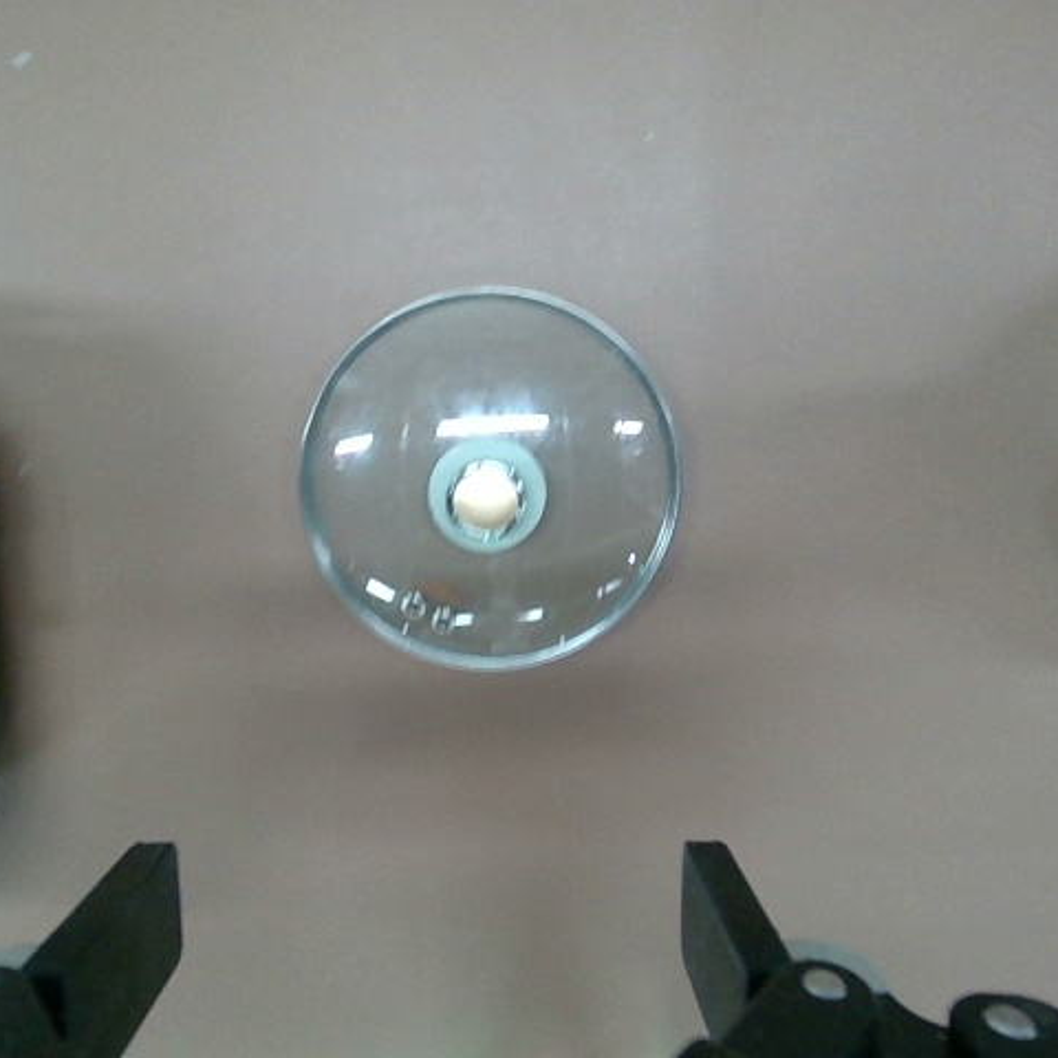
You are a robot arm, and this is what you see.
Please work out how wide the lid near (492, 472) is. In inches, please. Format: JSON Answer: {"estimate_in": 9.4}
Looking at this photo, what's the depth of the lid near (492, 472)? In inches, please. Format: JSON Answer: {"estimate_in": 19.3}
